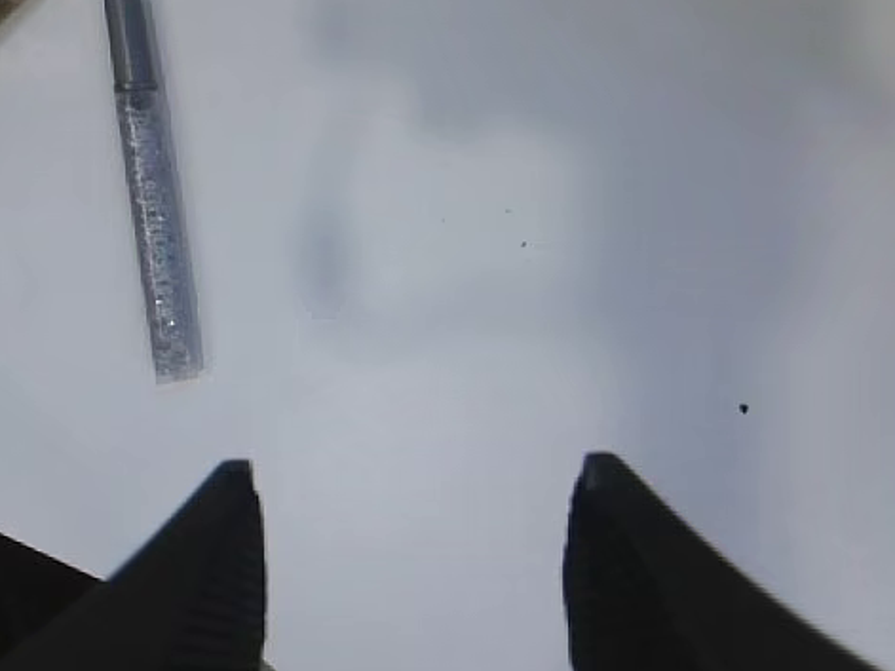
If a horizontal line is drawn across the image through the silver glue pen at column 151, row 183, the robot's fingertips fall below it.
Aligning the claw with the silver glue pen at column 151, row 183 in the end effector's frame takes 8.2 cm left and 2.3 cm down.
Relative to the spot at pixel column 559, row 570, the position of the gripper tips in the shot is higher.
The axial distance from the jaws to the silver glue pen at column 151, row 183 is 19.8 cm.
